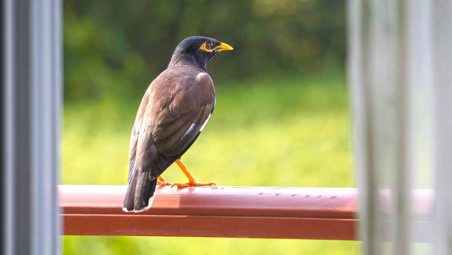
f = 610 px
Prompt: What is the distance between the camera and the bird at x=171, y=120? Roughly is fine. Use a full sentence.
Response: The bird at x=171, y=120 is at a depth of 67 centimeters.

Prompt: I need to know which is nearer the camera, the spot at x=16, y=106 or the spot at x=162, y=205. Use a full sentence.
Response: Checking the spot at x=16, y=106 against the spot at x=162, y=205, the one with less depth is the spot at x=16, y=106.

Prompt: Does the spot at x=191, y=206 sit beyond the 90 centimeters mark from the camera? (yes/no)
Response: no

